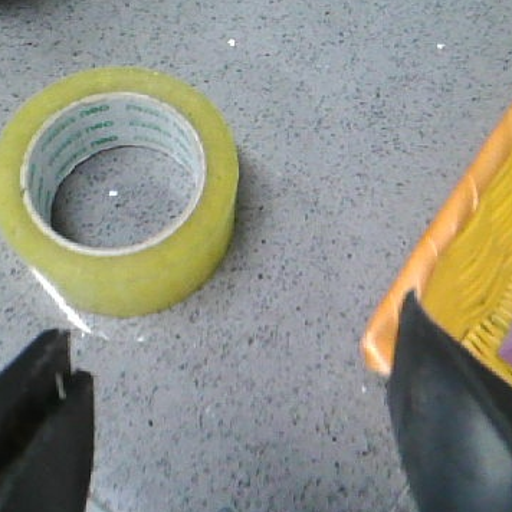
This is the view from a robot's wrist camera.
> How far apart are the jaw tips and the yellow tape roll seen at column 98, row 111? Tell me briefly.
approx 242 mm
